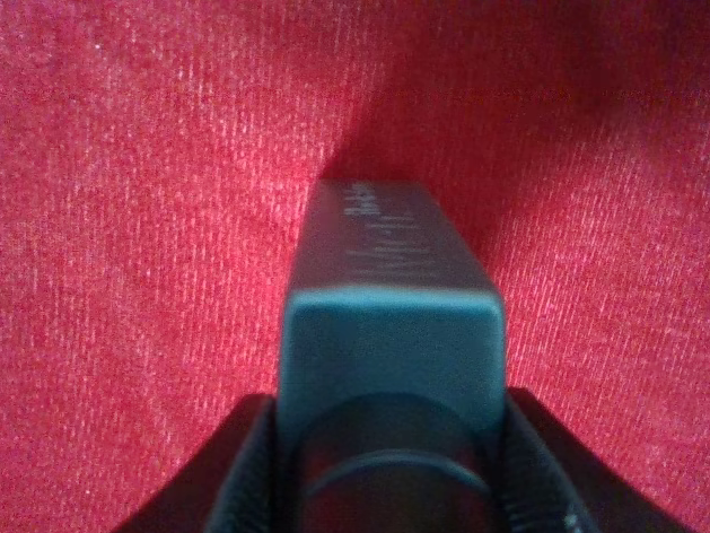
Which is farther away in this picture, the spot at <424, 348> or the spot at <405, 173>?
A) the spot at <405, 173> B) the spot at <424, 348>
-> A
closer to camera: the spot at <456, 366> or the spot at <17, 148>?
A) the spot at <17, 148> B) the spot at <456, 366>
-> B
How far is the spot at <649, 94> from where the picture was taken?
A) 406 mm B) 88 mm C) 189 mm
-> C
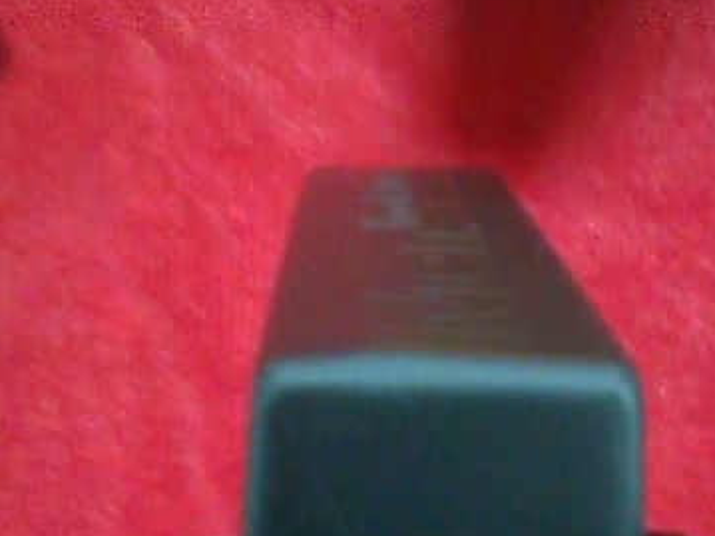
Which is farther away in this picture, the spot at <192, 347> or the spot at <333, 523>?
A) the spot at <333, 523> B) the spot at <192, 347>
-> B
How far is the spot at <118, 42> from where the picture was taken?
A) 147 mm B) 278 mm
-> B
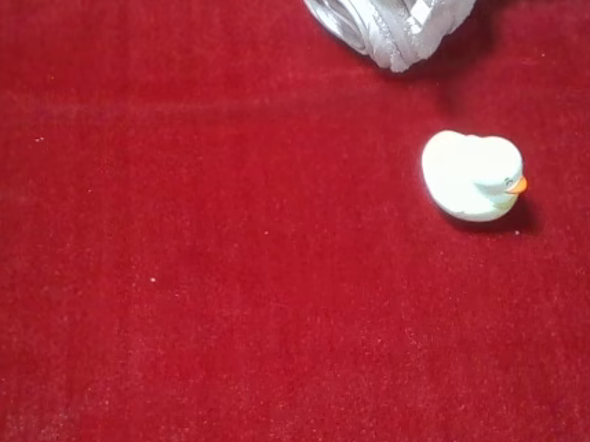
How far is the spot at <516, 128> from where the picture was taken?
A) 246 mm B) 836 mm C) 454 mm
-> C
